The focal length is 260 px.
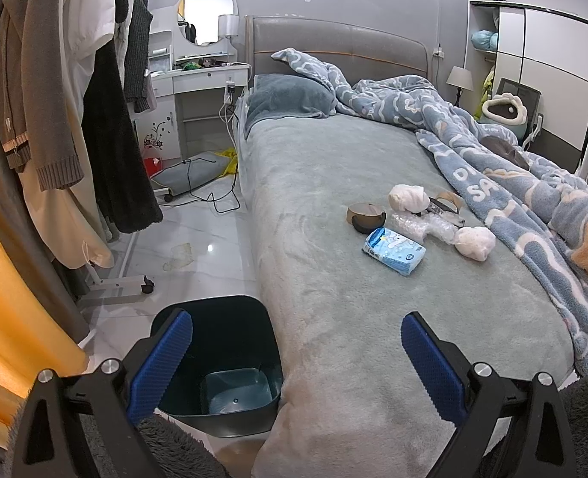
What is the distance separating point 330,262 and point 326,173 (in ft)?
0.894

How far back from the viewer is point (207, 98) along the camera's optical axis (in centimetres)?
159.6

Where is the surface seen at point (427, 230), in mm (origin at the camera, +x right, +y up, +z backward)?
(192, 12, -345)

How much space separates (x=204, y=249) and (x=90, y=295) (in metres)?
0.508

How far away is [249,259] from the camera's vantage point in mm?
962

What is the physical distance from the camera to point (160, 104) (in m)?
1.338

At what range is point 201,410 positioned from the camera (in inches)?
19.86

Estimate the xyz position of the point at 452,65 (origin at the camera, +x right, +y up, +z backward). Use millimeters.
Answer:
(1528, 1667, -1775)

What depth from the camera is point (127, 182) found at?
55.2 cm

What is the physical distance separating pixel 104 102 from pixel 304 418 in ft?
2.271

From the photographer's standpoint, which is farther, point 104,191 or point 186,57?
point 186,57

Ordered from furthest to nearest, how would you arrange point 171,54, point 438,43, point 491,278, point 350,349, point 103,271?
1. point 438,43
2. point 171,54
3. point 103,271
4. point 491,278
5. point 350,349

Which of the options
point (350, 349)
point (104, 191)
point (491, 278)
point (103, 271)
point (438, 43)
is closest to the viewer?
point (350, 349)

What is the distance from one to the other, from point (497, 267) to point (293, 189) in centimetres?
38.7

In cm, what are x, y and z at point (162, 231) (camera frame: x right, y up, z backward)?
(-59.2, 3.2, -108.4)

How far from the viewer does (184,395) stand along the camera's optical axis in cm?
44.8

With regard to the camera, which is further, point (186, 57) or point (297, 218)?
point (186, 57)

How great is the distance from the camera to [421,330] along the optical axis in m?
0.091

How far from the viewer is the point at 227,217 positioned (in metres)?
1.176

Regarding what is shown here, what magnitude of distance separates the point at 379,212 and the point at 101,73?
659mm

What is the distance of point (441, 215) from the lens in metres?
0.365

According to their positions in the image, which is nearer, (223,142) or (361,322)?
(361,322)

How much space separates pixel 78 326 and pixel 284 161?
783mm
